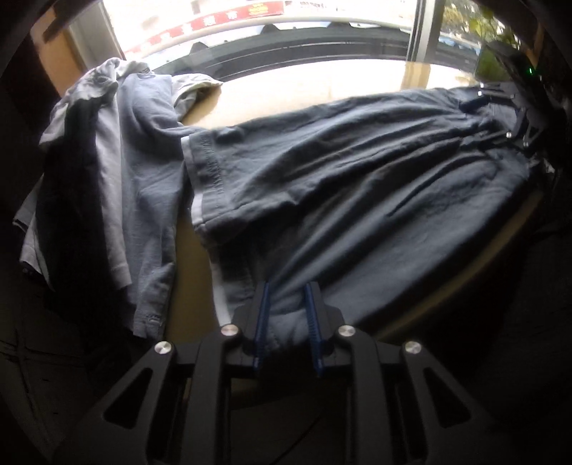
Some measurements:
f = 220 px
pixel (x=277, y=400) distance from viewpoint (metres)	0.105
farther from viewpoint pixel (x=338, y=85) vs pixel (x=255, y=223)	pixel (x=338, y=85)
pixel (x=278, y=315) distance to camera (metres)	0.119
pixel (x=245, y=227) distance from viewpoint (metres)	0.134
